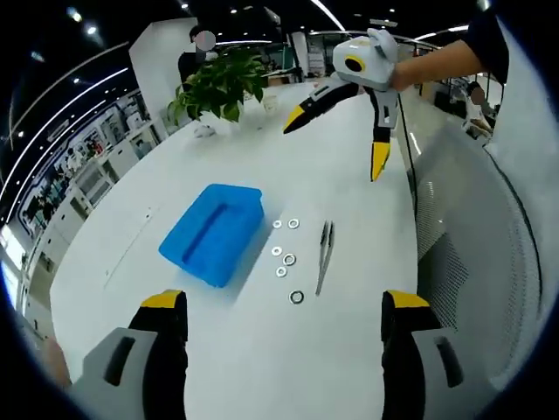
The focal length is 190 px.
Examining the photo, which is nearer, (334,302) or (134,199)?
(334,302)

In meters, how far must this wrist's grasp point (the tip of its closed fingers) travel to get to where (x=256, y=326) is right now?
0.127

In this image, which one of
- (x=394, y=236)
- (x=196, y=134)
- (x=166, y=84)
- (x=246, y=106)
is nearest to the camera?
(x=394, y=236)

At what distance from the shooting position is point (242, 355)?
0.561 ft

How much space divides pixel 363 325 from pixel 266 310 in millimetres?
125

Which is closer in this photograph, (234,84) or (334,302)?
(334,302)

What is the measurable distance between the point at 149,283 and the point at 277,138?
52.3cm

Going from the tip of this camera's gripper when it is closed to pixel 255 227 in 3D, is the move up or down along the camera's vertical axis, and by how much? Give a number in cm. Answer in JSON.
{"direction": "up", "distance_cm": 3.1}

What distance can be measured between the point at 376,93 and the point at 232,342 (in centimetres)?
37.3

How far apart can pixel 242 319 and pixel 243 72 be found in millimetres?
672

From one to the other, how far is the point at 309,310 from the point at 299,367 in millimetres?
76

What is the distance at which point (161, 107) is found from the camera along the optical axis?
201.1 centimetres

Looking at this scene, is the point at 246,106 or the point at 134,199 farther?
the point at 246,106

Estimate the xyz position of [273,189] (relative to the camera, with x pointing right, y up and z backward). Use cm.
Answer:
(-1.8, 4.3, -37.7)

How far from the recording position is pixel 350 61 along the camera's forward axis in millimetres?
159

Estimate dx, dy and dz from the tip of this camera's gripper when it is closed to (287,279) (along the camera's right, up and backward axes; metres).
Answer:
(0.003, -0.036, -0.124)

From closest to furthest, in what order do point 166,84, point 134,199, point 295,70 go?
point 134,199, point 295,70, point 166,84

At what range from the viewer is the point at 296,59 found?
4.317 ft

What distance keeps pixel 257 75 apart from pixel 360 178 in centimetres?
47.3

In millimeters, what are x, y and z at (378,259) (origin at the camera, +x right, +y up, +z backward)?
(137, -70, -232)

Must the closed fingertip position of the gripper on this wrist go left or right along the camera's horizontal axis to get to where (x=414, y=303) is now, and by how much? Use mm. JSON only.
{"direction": "right", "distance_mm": 69}

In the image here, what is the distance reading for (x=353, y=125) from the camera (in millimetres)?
552

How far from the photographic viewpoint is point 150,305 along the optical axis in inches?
2.85

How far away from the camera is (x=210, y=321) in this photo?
0.680 ft

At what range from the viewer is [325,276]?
233 millimetres

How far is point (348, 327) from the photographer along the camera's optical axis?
0.584 ft

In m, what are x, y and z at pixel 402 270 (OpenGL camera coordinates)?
(0.169, -0.085, -0.210)
